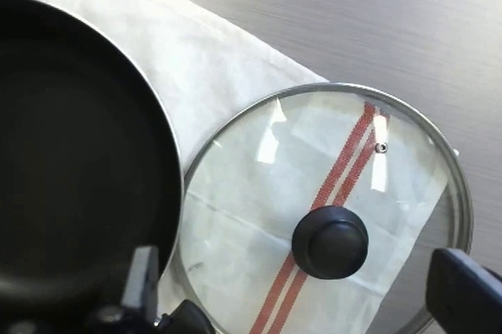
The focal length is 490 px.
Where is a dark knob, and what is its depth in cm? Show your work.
Location: (329, 234)
Edges: (292, 242), (368, 242)
Size in the image = 368 - 292 = 76 px
Physical size ~ 5.6 cm
Depth = focal length * physical size / size in the image = 490 * 5.6 / 76 = 36.1 cm
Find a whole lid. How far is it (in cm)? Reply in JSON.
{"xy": [327, 194], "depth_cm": 41.6}
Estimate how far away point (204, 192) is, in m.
0.419
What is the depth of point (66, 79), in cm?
39.6
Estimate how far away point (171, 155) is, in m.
0.322
